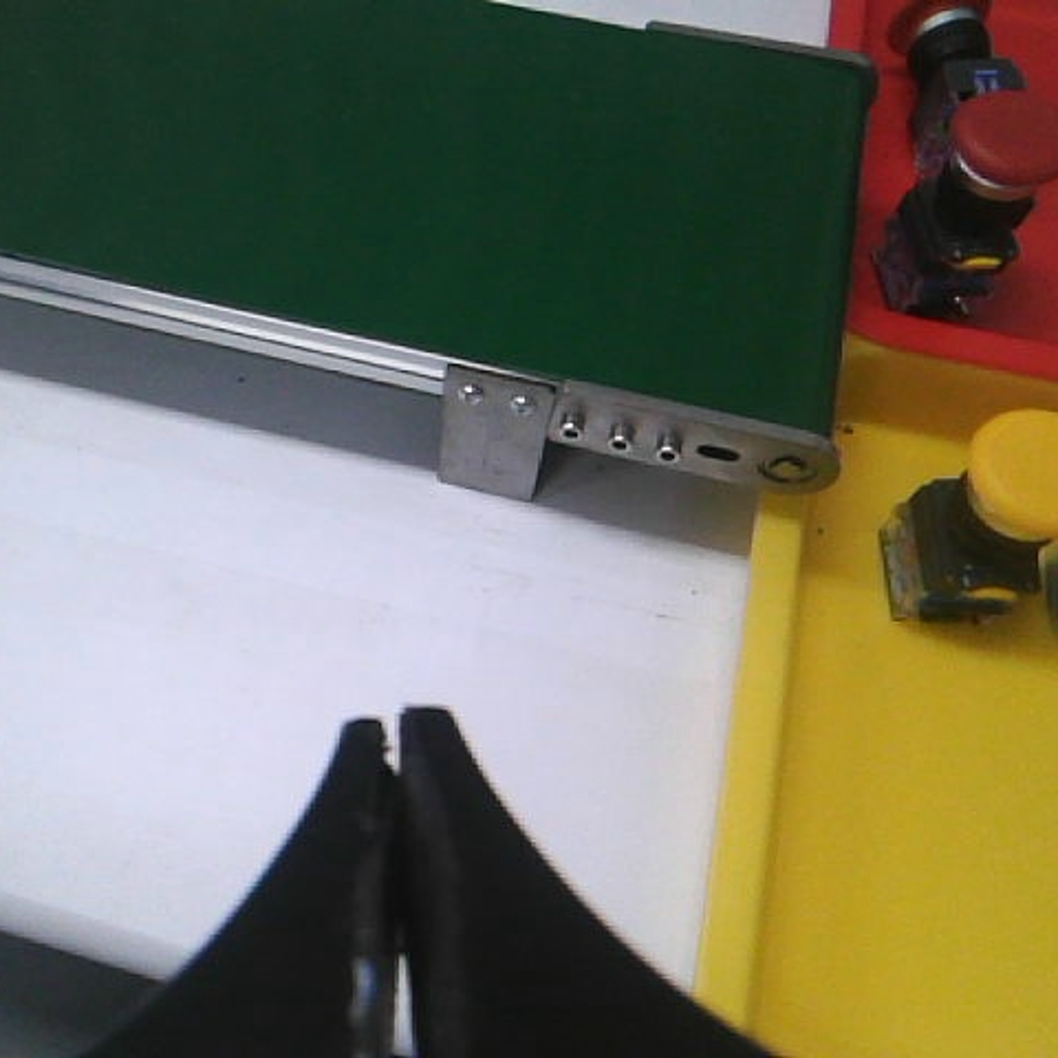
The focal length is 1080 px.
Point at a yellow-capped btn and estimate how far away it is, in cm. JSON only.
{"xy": [959, 545], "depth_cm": 31.4}
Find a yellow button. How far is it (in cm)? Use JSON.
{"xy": [1034, 461], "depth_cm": 28.7}
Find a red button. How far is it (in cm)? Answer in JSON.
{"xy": [1015, 137], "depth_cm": 34.1}
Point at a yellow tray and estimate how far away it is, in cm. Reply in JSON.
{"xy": [907, 887], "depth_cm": 31.1}
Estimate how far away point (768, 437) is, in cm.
30.2
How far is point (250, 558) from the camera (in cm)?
36.5
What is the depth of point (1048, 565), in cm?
34.7
